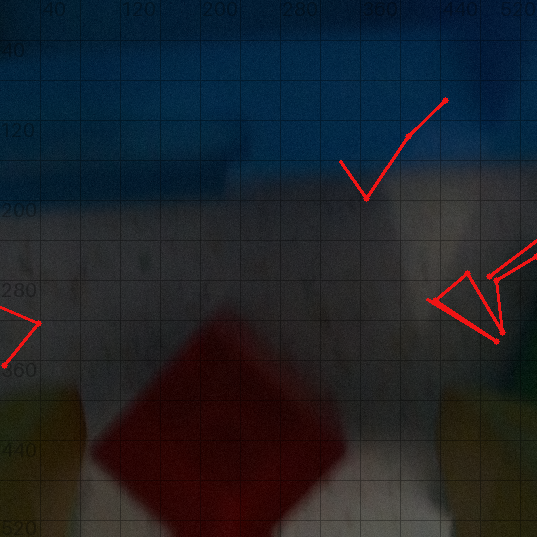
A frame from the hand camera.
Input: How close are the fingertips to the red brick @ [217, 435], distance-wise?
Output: 0.3 in
